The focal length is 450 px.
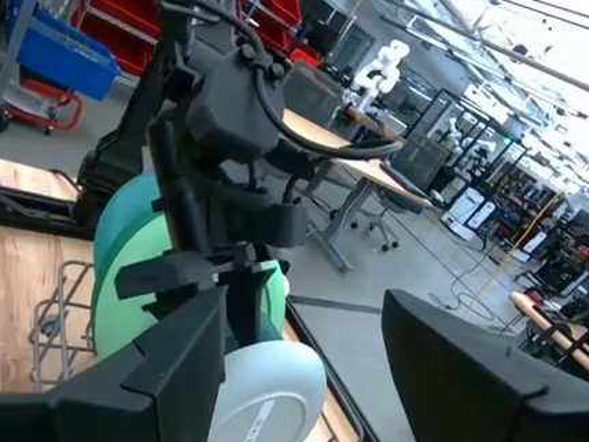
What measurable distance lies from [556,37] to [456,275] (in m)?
2.75

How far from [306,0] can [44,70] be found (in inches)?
135.17

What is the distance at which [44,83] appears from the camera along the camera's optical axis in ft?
7.48

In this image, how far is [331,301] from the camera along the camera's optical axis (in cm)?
294.3

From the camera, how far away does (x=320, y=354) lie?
0.79 meters

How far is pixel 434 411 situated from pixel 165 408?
0.05 metres

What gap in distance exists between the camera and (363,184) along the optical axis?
354.3 cm

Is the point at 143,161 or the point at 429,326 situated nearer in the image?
the point at 429,326

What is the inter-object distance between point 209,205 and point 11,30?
226.7 centimetres

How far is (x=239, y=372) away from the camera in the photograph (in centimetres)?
35.1

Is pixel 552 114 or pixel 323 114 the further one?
pixel 552 114

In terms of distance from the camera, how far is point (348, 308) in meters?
2.99

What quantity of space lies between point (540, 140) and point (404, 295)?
5.94 m

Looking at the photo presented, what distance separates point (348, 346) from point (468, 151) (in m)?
3.80

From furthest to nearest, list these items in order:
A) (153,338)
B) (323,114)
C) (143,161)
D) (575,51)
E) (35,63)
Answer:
(575,51) → (323,114) → (35,63) → (143,161) → (153,338)

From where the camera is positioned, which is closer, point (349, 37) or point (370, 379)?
point (370, 379)

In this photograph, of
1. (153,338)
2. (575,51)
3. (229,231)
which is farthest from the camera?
(575,51)

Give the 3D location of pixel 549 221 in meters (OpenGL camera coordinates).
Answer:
(2.905, -0.010, -5.238)

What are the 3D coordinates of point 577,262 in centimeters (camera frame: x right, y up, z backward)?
(316.0, -47.2, -515.2)

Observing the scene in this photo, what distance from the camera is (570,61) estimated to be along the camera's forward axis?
4.92 meters

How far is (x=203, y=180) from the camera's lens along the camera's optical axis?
32.8 centimetres

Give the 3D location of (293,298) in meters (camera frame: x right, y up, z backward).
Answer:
(-0.013, -0.470, -2.682)

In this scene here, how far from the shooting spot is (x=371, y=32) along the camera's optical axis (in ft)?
17.59
